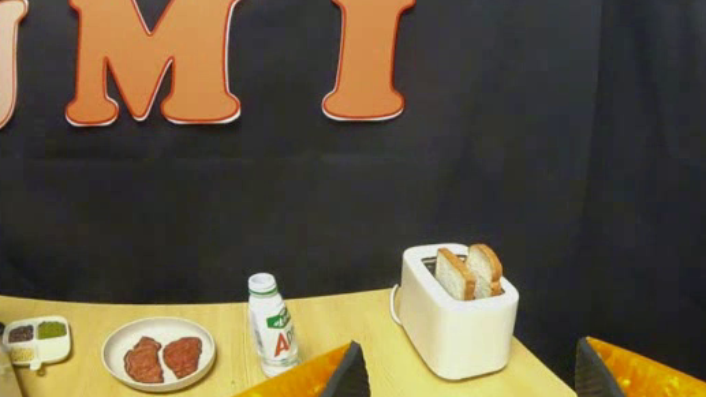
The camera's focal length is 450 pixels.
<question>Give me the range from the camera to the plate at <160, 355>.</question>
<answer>Somewhere near 65.4 centimetres.</answer>
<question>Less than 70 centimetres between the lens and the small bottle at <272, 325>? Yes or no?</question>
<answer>yes</answer>
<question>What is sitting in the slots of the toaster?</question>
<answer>Slices of bread are sitting in the toaster's slots.</answer>
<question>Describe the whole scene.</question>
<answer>A light wooden table stands in front of a dark backdrop with large orange letters on it. On the table are a small divided dish, a round plate with two brown pieces that look like meat, a white bottle and a white toaster holding bread. Two orange gripper fingers show at the bottom edge.</answer>
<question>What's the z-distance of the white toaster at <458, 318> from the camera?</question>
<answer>Around 53.0 centimetres.</answer>
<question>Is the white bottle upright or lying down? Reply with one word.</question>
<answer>Upright</answer>
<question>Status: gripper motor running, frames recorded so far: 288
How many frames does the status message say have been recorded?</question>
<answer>The status message says 288 frames have been recorded.</answer>
